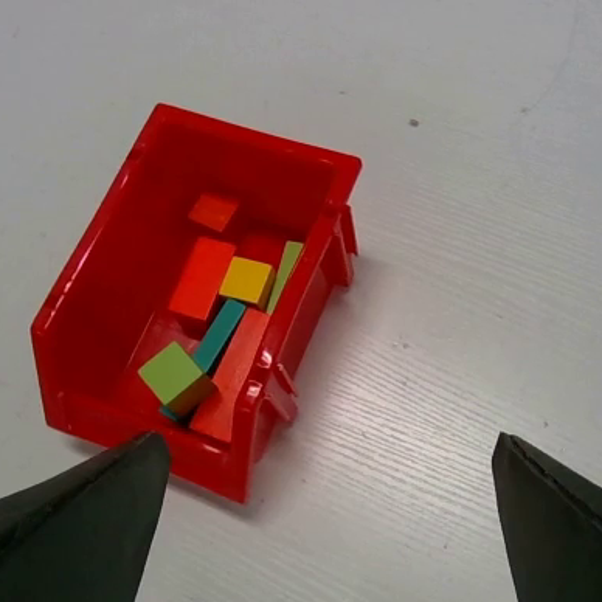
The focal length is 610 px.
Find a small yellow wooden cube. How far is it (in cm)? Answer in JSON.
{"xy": [247, 283], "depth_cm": 34.6}
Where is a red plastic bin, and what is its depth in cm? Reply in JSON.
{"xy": [101, 321], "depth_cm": 32.7}
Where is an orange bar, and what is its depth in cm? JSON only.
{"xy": [208, 262], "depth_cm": 35.2}
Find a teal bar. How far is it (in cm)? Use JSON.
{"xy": [219, 334], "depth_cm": 33.8}
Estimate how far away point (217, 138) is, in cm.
31.9
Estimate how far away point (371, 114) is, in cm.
40.7
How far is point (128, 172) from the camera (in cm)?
31.4
